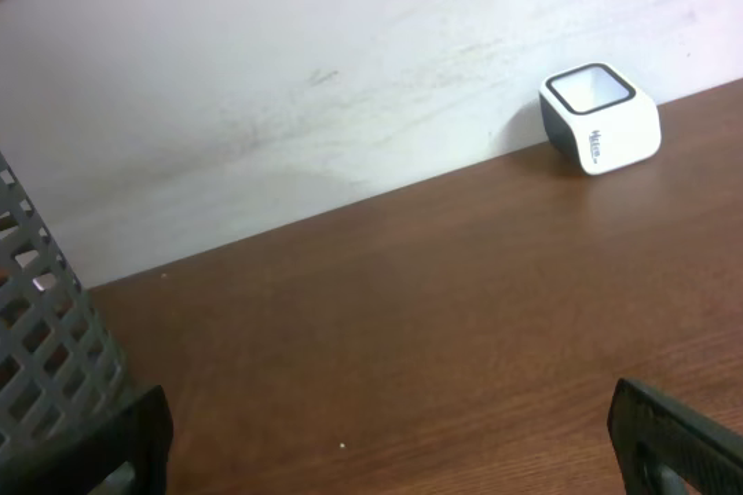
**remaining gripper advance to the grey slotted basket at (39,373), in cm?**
16.3 cm

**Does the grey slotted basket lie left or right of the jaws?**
left

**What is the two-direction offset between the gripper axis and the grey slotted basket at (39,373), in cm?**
left: 24.3 cm, down: 13.8 cm

